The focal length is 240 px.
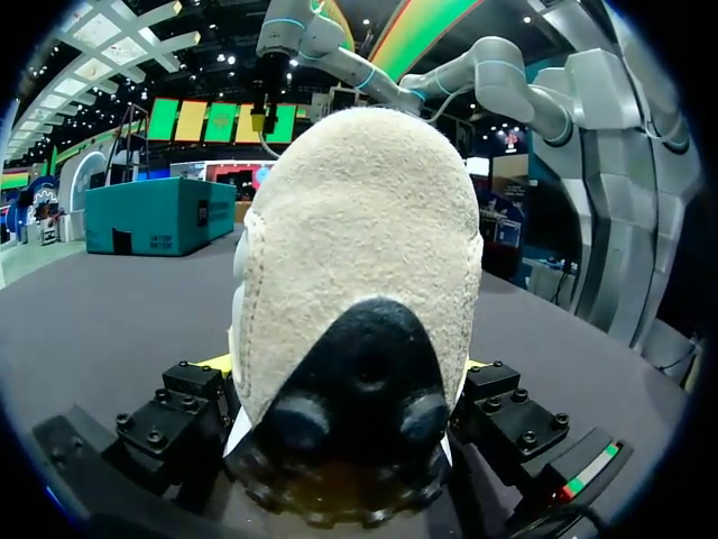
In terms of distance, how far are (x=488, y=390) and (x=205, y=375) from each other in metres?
0.098

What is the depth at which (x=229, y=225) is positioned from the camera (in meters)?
0.622

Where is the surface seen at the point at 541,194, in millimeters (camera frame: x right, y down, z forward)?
(986, -384, 894)

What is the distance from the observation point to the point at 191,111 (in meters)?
3.505

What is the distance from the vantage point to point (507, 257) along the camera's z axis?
138.68 inches

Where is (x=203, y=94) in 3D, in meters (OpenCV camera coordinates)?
(-3.254, -3.835, 3.398)

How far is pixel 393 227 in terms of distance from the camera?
2.11 inches

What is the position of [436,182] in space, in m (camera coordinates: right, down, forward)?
(0.022, -0.022, 0.055)

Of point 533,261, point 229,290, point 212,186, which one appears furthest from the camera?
point 533,261

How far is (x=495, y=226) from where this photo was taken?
158.13 inches

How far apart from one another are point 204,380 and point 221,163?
215.32 inches

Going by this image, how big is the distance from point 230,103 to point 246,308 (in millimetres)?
5806

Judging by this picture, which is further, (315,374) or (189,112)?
(189,112)

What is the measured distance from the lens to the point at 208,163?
411.7 centimetres

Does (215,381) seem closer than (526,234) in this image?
Yes

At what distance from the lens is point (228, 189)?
56.8cm

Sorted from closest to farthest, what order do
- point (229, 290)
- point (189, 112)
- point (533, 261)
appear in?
point (229, 290)
point (533, 261)
point (189, 112)

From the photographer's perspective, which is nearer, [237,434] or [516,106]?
[237,434]

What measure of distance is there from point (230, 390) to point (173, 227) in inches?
14.95

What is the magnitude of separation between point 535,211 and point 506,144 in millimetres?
3708

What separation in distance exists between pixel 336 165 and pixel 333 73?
2.286 ft

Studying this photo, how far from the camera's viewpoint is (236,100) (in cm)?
377.4

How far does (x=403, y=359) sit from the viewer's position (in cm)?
4.9
